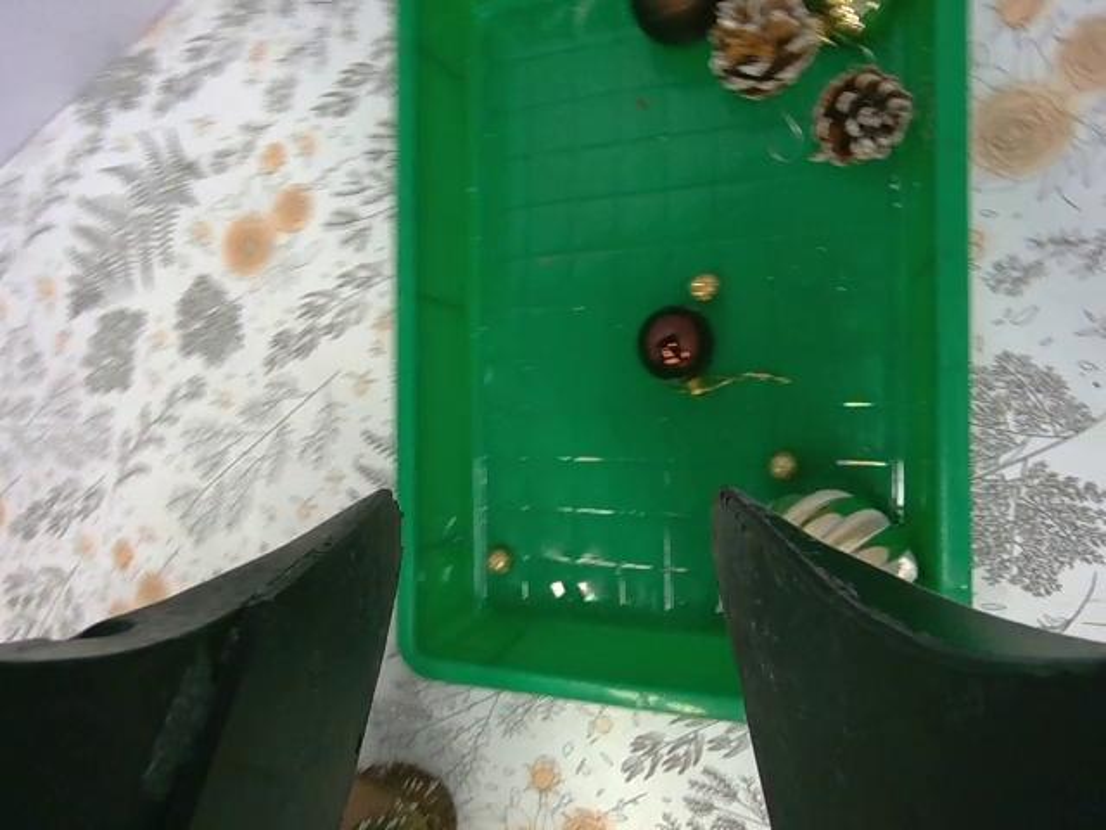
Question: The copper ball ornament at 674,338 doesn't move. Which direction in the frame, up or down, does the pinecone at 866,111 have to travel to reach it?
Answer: down

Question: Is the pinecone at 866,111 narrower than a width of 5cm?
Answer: yes

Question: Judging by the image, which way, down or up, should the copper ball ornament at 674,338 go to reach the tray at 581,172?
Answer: up

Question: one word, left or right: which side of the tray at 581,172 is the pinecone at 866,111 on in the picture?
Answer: right

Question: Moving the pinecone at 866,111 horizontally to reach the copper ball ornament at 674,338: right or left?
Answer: left

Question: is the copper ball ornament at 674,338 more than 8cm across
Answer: no

